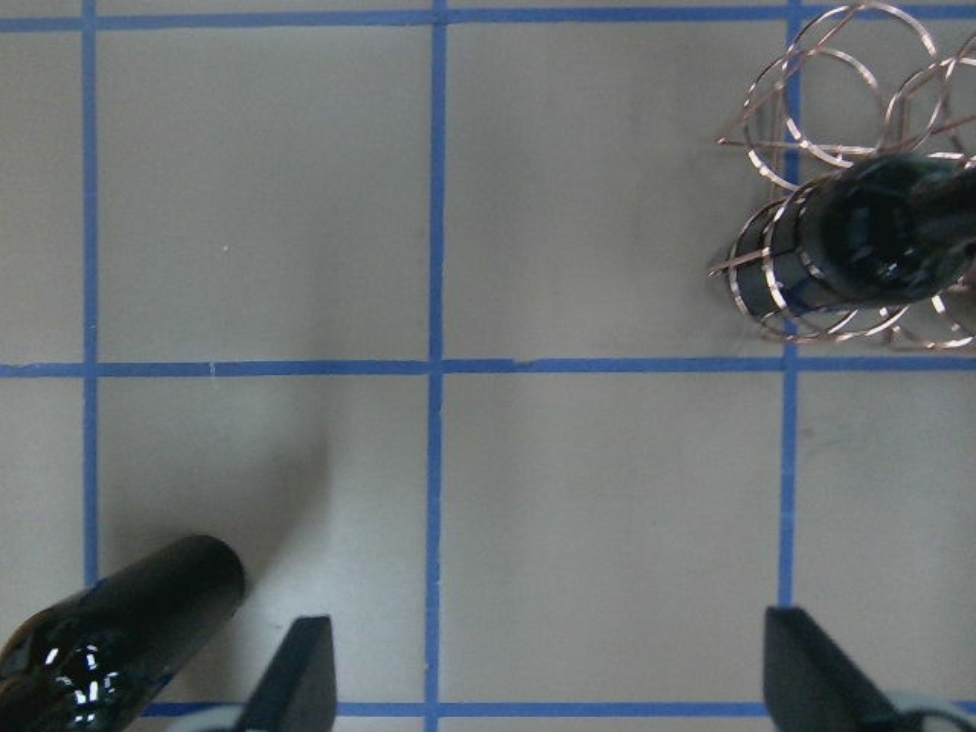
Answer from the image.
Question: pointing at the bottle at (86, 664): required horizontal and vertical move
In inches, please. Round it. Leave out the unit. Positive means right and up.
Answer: [-8, -4]

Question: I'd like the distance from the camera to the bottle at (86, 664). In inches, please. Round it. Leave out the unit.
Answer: 13

